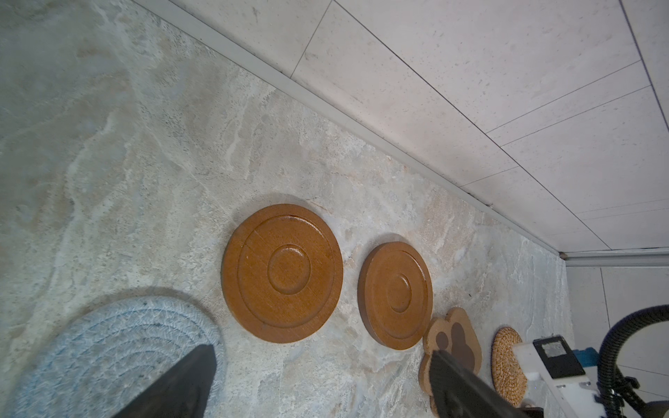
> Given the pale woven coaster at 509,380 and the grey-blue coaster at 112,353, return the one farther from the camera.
pale woven coaster
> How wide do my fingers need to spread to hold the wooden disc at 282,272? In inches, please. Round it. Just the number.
4
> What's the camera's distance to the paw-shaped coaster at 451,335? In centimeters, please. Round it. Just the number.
31
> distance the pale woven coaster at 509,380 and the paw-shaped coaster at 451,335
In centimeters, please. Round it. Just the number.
16
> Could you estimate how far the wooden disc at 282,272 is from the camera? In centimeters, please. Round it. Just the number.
20
